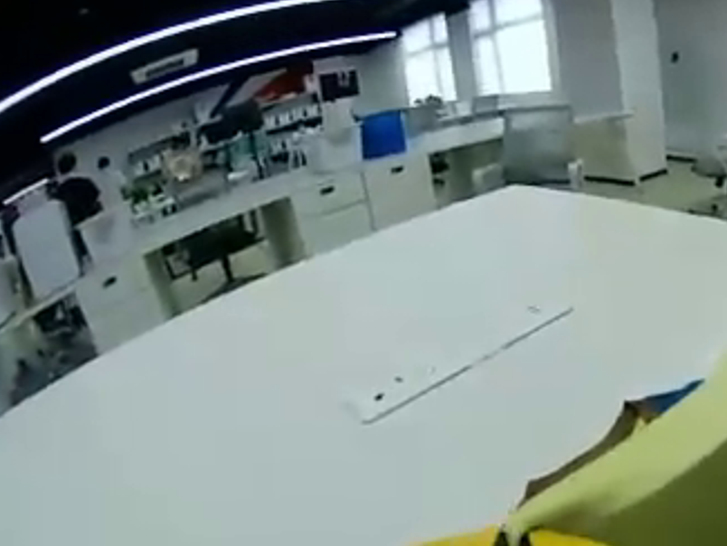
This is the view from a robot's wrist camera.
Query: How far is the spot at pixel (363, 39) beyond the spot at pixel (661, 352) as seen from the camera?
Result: 20.0 ft
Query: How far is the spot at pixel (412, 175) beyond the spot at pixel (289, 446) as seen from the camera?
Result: 6.8 ft
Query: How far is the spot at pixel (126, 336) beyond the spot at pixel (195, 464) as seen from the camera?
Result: 5.3 ft
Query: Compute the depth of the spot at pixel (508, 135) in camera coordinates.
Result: 8.8 ft
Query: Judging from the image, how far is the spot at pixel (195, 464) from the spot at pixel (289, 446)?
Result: 0.4 ft
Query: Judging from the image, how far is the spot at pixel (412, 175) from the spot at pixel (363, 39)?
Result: 16.3 ft
